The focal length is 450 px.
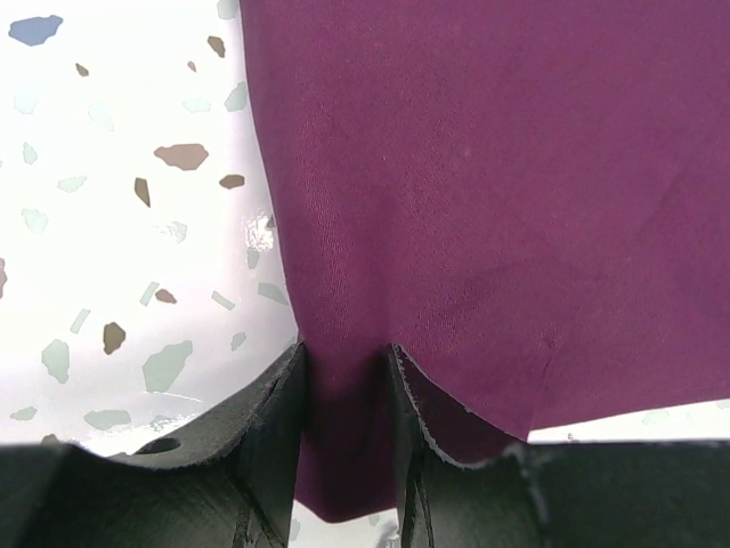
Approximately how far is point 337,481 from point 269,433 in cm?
6.9

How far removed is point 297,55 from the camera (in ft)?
0.54

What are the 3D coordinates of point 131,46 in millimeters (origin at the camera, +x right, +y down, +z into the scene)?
(-100, -96, 182)

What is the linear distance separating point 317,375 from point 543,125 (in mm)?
135

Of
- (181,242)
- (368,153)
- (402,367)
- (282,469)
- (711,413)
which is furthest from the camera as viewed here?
(711,413)

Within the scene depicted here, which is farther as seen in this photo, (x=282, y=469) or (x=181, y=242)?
(x=181, y=242)

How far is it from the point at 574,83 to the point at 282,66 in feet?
0.40

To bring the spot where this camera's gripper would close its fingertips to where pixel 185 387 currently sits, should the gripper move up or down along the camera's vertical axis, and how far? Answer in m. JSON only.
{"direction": "down", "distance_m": 0.021}

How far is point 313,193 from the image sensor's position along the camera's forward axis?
152 mm

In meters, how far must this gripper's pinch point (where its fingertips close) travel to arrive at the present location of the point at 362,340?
0.006

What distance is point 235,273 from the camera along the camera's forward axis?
0.621 ft

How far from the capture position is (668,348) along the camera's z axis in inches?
7.33

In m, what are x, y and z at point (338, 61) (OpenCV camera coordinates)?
(-0.013, -0.082, 0.167)

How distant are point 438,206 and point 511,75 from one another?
0.220 ft

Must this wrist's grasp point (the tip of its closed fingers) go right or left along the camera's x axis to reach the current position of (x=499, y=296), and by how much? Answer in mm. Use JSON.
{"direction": "right", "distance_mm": 57}

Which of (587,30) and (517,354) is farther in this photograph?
(587,30)

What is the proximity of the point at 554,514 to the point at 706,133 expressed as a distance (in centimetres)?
23.4

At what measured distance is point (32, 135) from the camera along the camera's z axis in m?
0.17

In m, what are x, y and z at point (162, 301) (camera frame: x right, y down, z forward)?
(-0.087, 0.010, 0.182)

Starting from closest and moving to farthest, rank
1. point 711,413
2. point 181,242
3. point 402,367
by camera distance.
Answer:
point 402,367 < point 181,242 < point 711,413

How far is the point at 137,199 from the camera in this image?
181 millimetres

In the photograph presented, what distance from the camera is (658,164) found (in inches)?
7.60

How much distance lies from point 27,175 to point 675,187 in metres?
0.27

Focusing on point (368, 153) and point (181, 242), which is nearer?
point (368, 153)

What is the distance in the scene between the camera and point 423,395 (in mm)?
98

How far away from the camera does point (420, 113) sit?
173 mm

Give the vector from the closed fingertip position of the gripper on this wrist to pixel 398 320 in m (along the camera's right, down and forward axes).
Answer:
(0.017, -0.009, 0.010)
